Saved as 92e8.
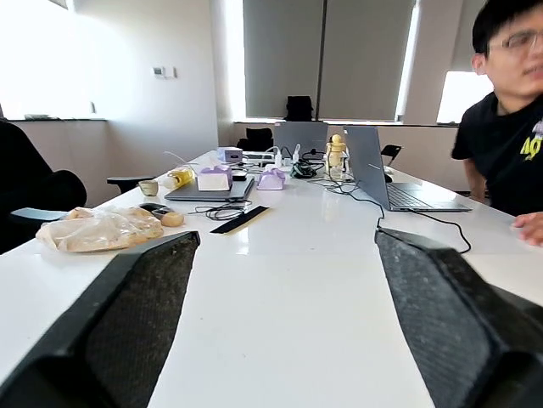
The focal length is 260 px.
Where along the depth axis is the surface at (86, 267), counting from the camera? 41.3 centimeters
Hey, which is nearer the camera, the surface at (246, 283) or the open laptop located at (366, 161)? the surface at (246, 283)
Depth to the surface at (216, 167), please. 83.2 centimeters
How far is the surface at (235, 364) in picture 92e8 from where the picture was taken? 26.2 centimeters
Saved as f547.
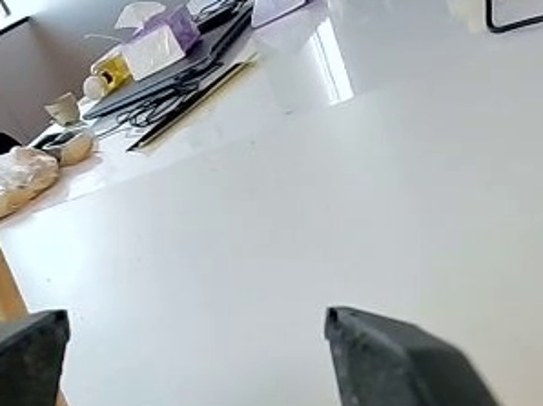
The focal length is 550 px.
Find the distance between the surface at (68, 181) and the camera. 64.4 centimeters
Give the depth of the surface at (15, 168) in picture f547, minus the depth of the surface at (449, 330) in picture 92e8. 60.3 centimeters
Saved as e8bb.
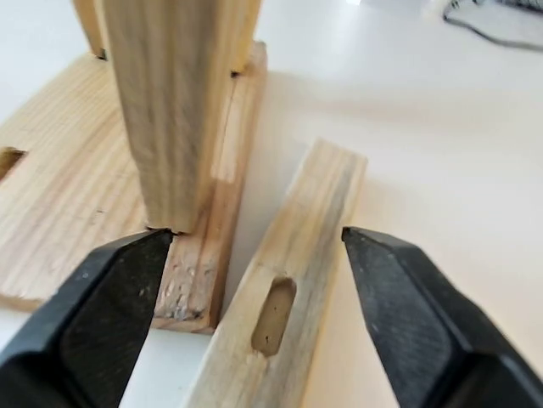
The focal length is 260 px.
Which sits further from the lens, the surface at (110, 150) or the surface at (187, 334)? the surface at (110, 150)
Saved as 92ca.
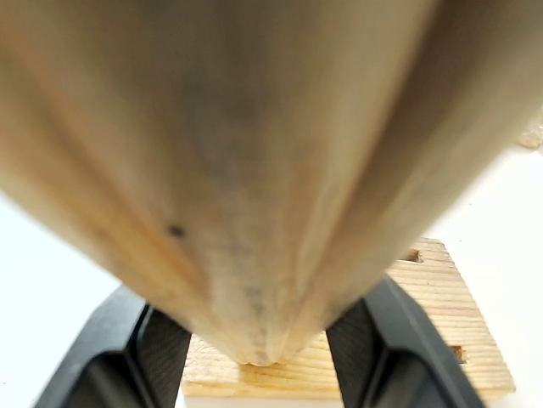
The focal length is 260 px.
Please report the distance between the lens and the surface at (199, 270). 5.7 centimeters
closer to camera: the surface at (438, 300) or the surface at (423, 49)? the surface at (423, 49)
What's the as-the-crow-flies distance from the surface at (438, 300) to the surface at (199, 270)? 14.7 centimeters
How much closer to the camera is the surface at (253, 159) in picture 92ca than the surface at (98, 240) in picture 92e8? 41.9 centimeters
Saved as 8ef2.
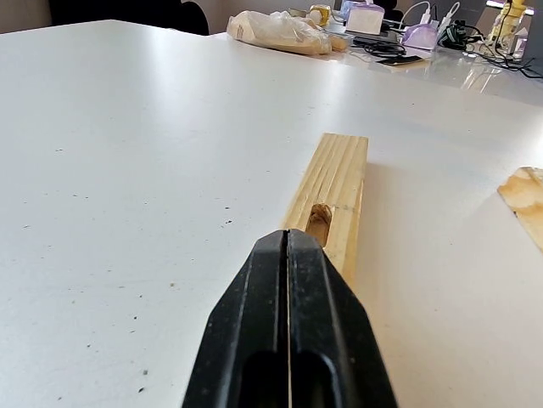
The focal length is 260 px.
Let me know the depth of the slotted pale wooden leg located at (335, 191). 14.3 centimeters
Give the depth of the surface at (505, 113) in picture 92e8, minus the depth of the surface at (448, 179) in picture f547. 38.8 centimeters
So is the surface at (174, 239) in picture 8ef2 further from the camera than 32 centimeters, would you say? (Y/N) N
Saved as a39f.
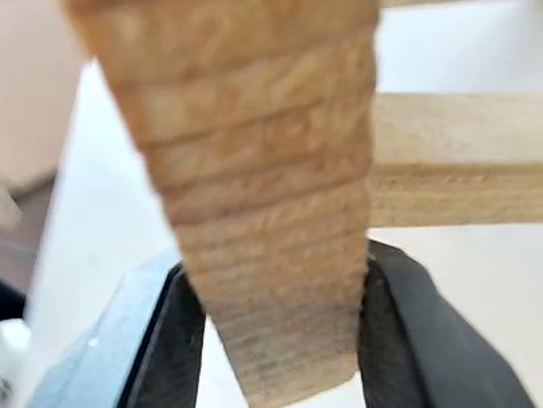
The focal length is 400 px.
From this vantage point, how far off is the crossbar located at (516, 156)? 7.8 centimeters
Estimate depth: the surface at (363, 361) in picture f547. 8.6 centimeters
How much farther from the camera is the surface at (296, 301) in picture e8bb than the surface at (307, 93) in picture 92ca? 6.5 centimeters
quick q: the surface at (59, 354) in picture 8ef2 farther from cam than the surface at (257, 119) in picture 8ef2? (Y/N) N
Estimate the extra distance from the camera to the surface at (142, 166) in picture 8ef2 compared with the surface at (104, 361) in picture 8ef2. 8.4 centimeters
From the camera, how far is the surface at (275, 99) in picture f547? 56.7 centimeters
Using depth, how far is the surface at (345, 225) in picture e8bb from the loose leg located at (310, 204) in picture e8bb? 2.0 centimeters
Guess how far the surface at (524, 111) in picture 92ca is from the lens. 4.1 centimeters
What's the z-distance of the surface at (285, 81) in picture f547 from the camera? 61.3 centimeters
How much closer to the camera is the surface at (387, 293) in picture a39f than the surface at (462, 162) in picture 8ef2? 16.6 centimeters
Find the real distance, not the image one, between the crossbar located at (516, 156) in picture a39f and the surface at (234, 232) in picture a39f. 5.7 centimeters
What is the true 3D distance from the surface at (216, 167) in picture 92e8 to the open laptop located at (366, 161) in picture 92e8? 48.2 centimeters
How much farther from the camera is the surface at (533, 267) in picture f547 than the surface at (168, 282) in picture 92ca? 16.8 centimeters
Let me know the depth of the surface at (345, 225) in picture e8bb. 12.5 centimeters
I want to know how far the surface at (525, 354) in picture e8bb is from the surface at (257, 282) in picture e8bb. 13.0 centimeters
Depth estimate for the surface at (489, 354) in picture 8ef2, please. 10.6 centimeters
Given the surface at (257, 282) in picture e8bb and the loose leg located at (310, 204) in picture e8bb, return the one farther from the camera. the loose leg located at (310, 204) in picture e8bb
